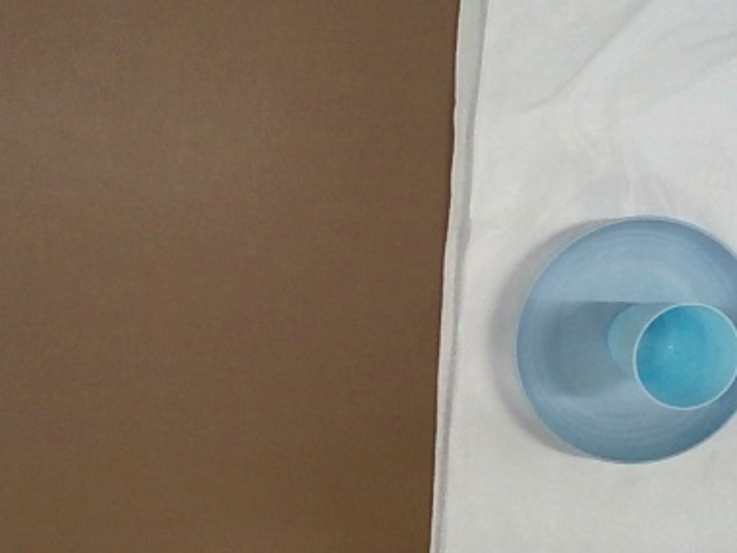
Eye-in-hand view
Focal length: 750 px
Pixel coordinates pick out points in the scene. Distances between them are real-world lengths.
- Quick check: how far is the spot at pixel (10,161) from the spot at pixel (633,383)? Round it. Use a full sentence.
- The segment joining the spot at pixel (10,161) and the spot at pixel (633,383) has a length of 0.53 m.
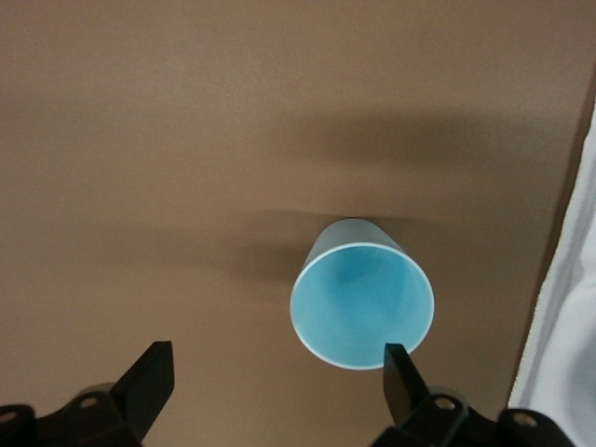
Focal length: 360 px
- Quick check: how far is the spot at pixel (249,220) from the spot at pixel (426,190)? Round it. Use a full sentence.
- The segment joining the spot at pixel (249,220) and the spot at pixel (426,190) has a length of 0.13 m.
